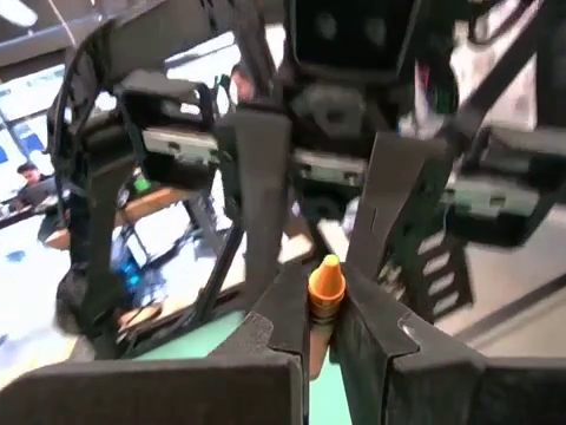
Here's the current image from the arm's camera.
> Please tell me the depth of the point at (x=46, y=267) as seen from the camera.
331.5 cm.
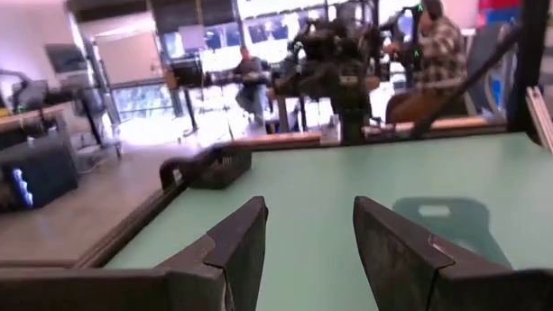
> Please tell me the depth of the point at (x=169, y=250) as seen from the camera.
44.9 cm.
